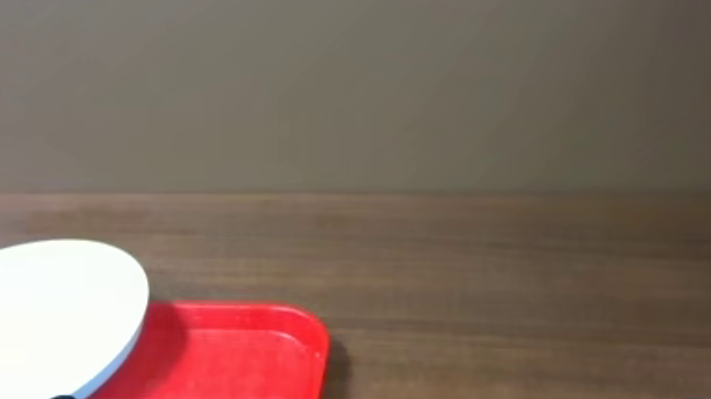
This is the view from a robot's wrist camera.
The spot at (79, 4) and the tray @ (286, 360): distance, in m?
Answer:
0.405 metres
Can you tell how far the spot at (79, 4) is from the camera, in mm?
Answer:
578 millimetres
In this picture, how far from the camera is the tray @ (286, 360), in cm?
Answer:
39.1 centimetres
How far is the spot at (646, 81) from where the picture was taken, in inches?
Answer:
21.9 inches
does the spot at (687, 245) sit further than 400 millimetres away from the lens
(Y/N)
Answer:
Y
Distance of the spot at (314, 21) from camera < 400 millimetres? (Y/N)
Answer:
N
